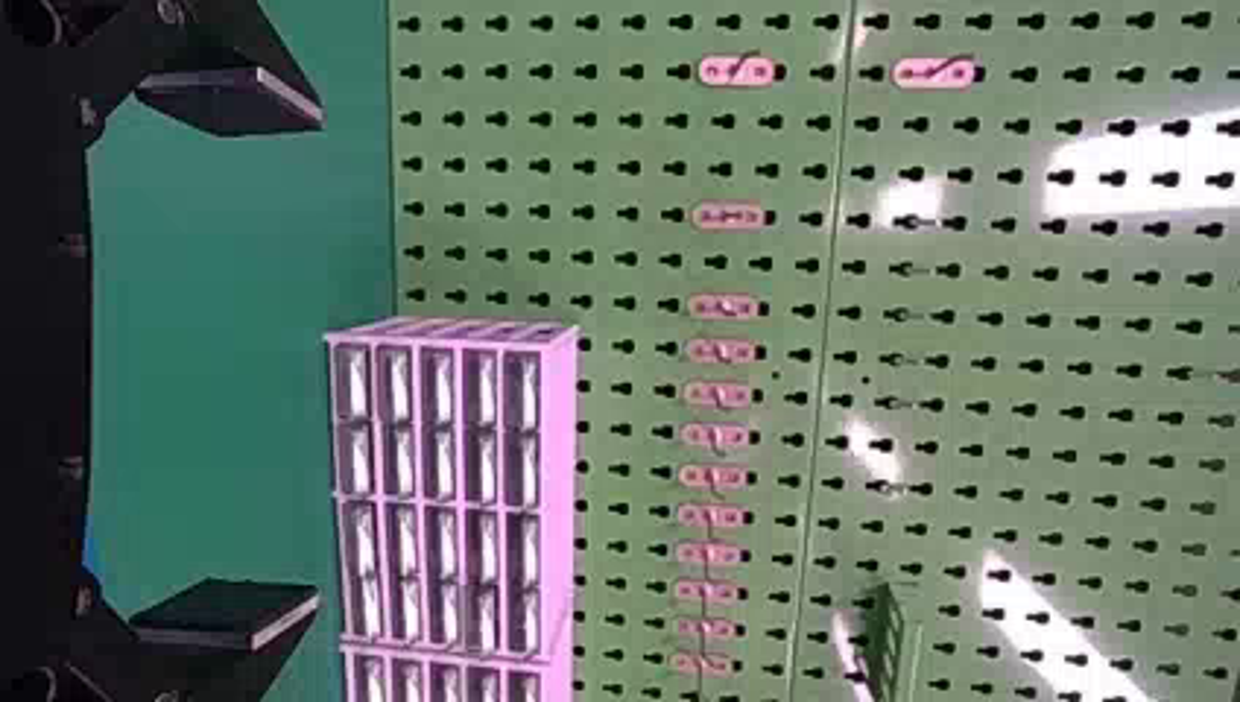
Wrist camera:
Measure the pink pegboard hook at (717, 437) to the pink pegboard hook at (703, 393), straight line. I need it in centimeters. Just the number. 5.4
